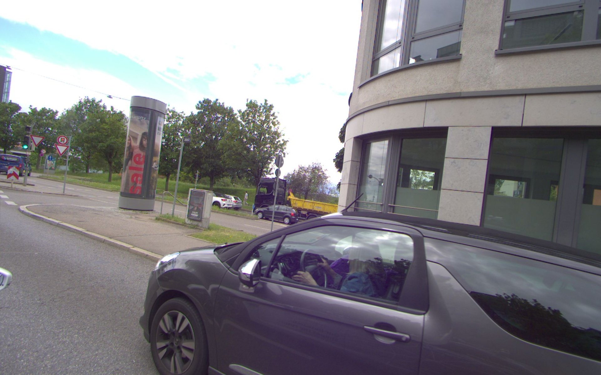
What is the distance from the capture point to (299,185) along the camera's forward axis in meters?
39.1

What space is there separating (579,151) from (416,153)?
4554 mm

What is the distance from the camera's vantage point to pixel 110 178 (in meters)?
42.7

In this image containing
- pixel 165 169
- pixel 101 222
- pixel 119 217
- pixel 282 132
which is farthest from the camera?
pixel 165 169

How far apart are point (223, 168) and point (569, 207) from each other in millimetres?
39530

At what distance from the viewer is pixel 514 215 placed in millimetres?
4730

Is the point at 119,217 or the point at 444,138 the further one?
the point at 119,217

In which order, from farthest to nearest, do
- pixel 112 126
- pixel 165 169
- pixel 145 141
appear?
pixel 112 126, pixel 165 169, pixel 145 141

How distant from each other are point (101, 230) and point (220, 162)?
109 feet

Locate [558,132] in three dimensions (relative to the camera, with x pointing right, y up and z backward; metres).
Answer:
(3.74, 0.88, -4.49)

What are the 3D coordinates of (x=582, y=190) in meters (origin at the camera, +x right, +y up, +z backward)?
(3.91, 0.07, -4.31)

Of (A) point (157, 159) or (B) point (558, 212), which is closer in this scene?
(B) point (558, 212)

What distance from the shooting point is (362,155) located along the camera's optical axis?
22.5 ft

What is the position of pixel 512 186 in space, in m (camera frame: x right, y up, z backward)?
(3.25, 0.14, -4.77)

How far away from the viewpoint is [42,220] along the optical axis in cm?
820

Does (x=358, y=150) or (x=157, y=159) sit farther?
(x=157, y=159)

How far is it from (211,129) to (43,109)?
2903 centimetres

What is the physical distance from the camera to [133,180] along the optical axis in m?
13.4

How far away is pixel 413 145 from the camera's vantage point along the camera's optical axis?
7735mm

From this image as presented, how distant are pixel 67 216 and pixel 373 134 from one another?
29.2 feet

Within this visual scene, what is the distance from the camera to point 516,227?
186 inches

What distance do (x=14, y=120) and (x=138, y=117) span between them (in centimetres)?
5135

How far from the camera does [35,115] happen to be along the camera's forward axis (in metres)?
46.1
